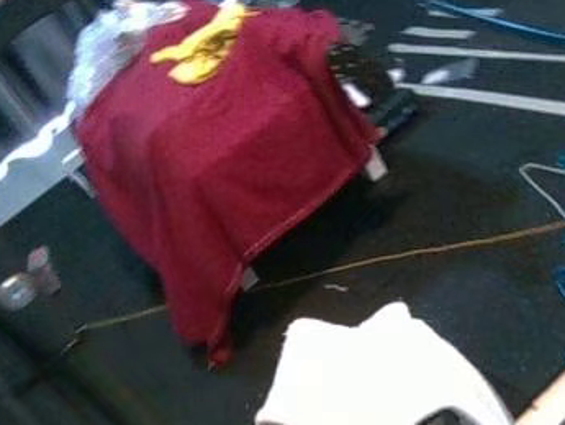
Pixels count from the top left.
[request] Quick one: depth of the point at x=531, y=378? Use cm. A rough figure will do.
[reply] 111
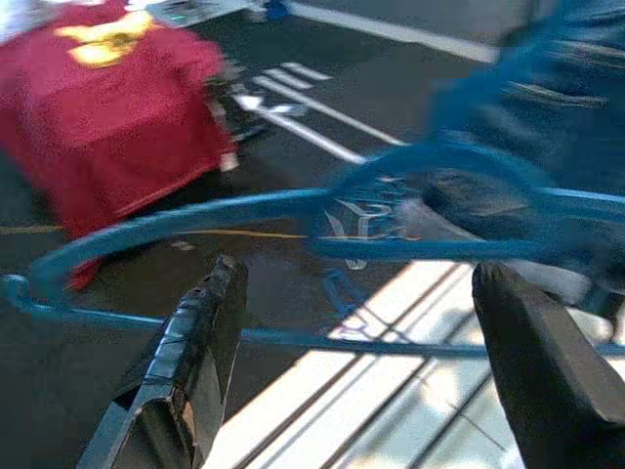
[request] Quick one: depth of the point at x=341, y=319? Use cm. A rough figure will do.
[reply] 106
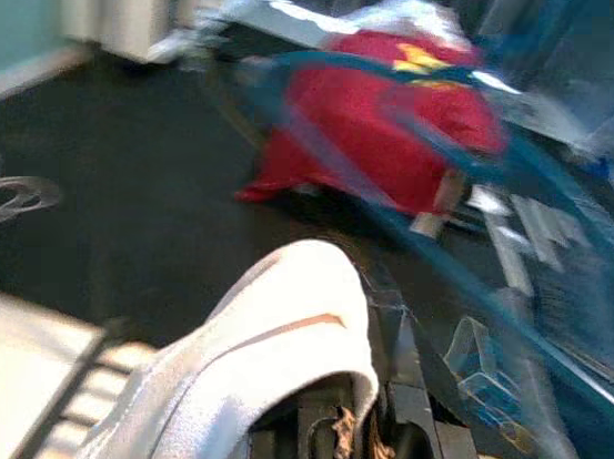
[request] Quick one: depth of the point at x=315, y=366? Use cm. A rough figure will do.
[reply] 7
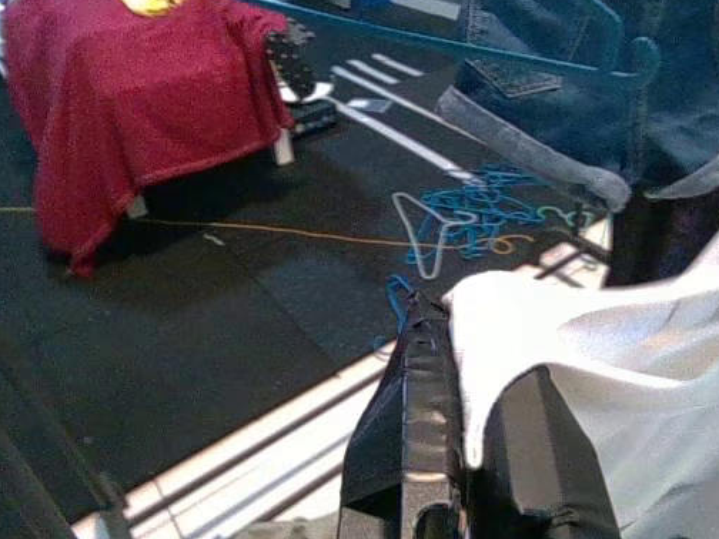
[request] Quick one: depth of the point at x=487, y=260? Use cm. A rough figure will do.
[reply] 139
